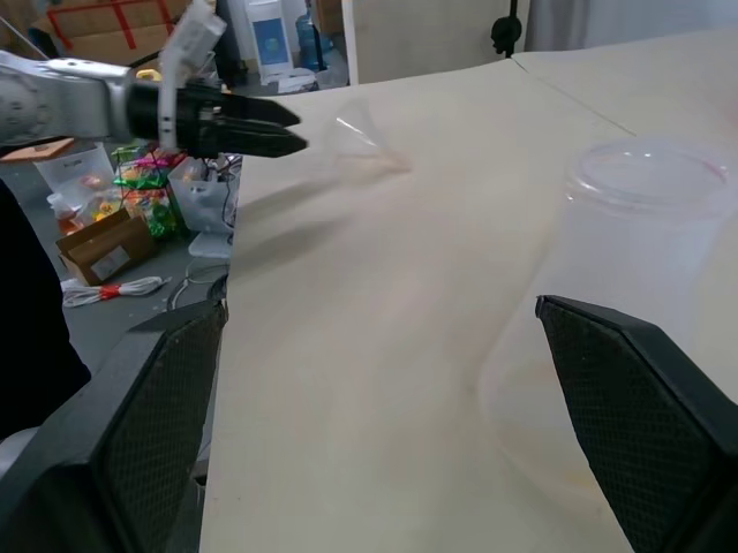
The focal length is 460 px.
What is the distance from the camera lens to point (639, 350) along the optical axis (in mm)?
70

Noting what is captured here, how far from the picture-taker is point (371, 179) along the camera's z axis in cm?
45.2

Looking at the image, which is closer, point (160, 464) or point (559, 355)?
point (160, 464)

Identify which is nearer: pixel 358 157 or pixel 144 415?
pixel 144 415

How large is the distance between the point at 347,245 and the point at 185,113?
0.161 metres

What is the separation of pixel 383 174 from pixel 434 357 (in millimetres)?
243

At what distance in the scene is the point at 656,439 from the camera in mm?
64

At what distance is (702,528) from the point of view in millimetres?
58

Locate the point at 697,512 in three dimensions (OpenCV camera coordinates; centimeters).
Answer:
(4.4, 3.1, 5.8)

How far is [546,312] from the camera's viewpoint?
103 mm

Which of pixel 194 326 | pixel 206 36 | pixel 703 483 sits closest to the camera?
pixel 703 483

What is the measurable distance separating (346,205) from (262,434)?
234 millimetres

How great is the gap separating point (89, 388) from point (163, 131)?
33.1cm

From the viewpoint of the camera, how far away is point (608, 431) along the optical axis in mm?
75

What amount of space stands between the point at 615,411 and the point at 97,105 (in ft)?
1.246

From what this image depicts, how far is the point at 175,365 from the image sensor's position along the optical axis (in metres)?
0.073

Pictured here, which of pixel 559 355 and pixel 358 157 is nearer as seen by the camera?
pixel 559 355

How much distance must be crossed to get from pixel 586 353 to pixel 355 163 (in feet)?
1.383

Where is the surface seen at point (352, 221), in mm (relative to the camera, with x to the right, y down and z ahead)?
(-8, -45, 396)

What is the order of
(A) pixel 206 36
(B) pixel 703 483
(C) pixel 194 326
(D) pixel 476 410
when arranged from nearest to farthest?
(B) pixel 703 483 → (C) pixel 194 326 → (D) pixel 476 410 → (A) pixel 206 36

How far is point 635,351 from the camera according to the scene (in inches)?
2.78

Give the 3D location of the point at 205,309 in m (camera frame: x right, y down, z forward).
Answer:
(-0.032, 0.007, 0.094)

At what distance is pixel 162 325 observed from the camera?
79 mm
